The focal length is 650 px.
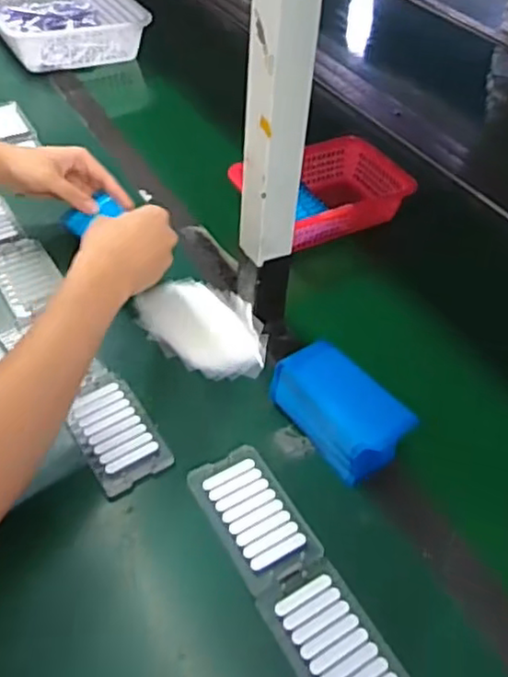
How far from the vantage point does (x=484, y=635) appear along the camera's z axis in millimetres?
518

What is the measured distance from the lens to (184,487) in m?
0.60

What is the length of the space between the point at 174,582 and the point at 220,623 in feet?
0.17

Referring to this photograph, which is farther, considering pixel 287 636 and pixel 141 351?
pixel 141 351

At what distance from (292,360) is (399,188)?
1.216 feet

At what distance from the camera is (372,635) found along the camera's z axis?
20.10 inches

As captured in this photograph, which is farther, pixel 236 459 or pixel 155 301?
pixel 155 301

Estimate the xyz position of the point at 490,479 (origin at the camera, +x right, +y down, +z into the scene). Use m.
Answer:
(0.221, 0.131, 0.608)

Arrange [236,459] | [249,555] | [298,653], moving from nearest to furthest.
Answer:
1. [298,653]
2. [249,555]
3. [236,459]

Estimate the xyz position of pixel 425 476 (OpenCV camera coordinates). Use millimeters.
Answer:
(170, 135, 647)

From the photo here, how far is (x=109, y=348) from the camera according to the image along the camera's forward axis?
705 mm

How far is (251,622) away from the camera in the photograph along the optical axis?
532 millimetres

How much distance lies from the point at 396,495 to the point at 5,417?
0.34m

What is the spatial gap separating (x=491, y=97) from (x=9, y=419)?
1537 millimetres

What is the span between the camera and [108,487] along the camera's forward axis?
591 mm

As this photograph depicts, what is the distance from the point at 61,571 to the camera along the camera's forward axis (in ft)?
1.80

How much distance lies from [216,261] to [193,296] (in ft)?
0.26

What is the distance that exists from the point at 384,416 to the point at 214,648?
23.3 centimetres

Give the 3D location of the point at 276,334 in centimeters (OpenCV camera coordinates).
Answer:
(2.6, -0.5, 73.0)

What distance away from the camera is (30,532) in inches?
21.98

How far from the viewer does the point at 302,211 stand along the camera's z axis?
0.85m

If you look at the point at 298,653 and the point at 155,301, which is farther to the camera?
the point at 155,301

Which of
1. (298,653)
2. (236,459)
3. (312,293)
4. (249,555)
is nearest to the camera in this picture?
(298,653)
